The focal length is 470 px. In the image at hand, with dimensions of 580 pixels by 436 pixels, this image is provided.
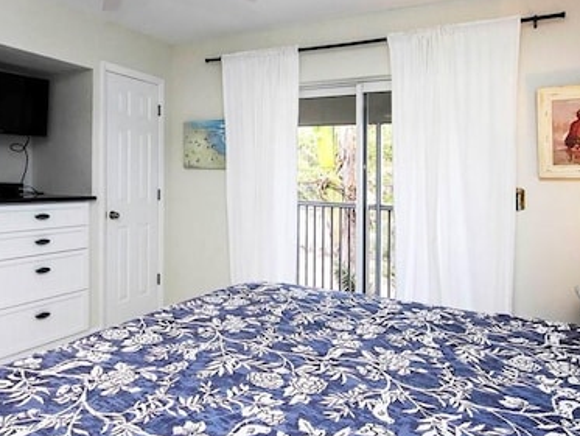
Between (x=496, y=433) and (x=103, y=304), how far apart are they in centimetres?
319

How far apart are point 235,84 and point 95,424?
3.27m

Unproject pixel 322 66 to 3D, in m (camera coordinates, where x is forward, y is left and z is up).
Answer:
(3.70, -0.25, 1.21)

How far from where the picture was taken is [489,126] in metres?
3.20

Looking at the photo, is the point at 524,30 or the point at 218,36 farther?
the point at 218,36

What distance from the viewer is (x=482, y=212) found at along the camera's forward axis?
10.7 ft

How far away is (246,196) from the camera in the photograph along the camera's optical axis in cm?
390

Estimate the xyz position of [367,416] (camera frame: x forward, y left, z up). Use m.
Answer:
(1.17, -0.18, -0.47)

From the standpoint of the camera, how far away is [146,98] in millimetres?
3986

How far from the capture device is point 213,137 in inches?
160

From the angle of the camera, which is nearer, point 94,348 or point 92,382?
point 92,382

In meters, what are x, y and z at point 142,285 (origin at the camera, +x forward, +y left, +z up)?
(4.06, 1.32, -0.60)

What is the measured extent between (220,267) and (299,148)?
4.18ft

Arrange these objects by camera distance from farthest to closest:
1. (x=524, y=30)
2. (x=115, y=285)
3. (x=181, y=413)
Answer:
(x=115, y=285)
(x=524, y=30)
(x=181, y=413)

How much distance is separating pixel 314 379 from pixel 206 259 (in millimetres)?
2963

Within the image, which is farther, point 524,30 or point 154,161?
point 154,161

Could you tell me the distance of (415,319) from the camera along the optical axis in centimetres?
199

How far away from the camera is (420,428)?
111 cm

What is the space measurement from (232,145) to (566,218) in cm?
245

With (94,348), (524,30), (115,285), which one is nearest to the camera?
(94,348)

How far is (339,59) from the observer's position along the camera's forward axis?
365 cm

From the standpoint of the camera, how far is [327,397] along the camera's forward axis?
1.25 m

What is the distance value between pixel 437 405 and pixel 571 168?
2455 mm
